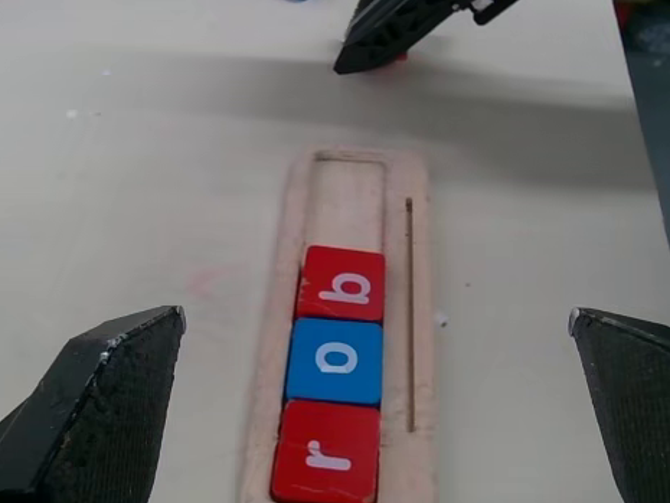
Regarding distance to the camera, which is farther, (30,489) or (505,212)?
(505,212)

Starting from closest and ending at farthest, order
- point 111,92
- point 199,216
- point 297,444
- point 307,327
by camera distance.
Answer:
point 297,444 → point 307,327 → point 199,216 → point 111,92

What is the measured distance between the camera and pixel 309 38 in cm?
31.6

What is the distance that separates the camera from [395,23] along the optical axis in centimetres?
27.5

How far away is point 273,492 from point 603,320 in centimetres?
11.0

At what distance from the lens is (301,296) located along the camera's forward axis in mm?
204

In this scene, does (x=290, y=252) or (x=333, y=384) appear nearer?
(x=333, y=384)

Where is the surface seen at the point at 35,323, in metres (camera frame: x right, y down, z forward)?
(-0.104, 0.025, 0.194)

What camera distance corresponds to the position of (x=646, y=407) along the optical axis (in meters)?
0.078

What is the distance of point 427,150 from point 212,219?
10.3cm

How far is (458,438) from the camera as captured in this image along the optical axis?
179 millimetres

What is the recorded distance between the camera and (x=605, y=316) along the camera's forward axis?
0.092 metres

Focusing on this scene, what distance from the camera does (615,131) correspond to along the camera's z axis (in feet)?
0.924

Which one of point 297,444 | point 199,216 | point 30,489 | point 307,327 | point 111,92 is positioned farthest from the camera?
point 111,92

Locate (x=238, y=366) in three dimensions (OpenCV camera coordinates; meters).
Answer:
(-0.033, 0.039, 0.189)

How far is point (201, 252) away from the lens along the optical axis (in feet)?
0.716

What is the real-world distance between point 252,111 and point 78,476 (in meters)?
0.230

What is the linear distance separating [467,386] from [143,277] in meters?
0.123

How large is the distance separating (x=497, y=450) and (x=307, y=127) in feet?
0.539

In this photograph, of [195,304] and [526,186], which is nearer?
[195,304]

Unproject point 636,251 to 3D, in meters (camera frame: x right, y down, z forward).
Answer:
(0.123, 0.000, 0.234)

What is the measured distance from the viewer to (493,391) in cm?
19.0

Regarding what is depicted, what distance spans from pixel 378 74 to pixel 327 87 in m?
0.029
